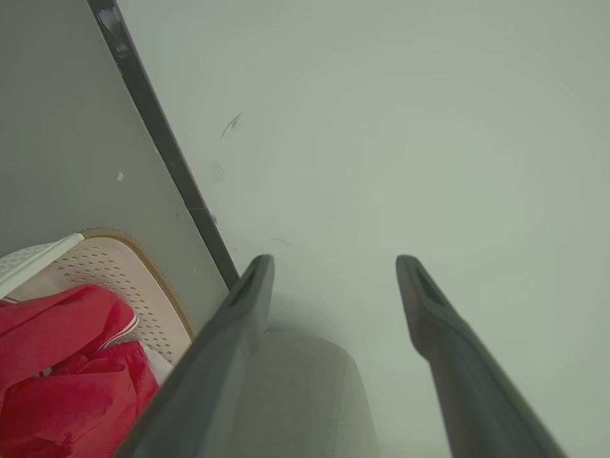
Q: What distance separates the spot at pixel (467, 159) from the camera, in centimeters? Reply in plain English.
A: It's 47.7 cm away.
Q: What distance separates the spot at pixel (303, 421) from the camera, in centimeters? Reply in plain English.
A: Its depth is about 54.5 cm.
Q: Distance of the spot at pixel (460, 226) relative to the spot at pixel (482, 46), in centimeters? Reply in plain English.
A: About 29.7 cm.
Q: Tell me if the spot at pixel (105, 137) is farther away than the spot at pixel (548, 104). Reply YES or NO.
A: YES
